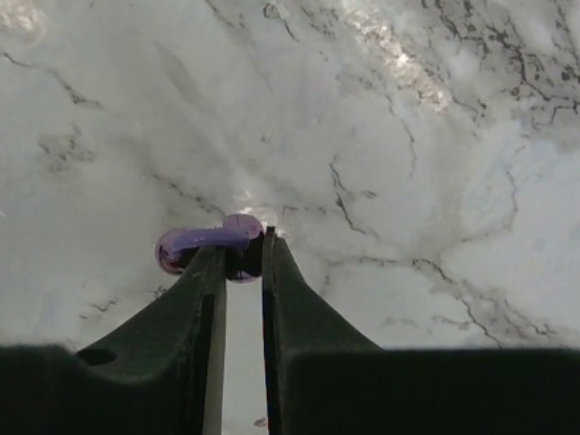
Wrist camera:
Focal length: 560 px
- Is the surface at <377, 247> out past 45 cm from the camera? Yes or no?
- no
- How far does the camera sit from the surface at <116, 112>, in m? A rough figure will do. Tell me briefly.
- The camera is separated from the surface at <116, 112> by 0.16 m.
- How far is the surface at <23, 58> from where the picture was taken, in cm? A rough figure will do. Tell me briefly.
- From where the picture was taken, the surface at <23, 58> is about 15 cm away.
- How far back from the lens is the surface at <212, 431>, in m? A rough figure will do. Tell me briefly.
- Along the camera's viewing axis, the surface at <212, 431> is 0.11 m out.
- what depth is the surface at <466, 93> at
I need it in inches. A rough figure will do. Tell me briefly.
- Measured from the camera, the surface at <466, 93> is 7 in away.
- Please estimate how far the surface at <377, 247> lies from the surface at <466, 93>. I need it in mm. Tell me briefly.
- Straight-line distance, the surface at <377, 247> to the surface at <466, 93>: 59 mm.
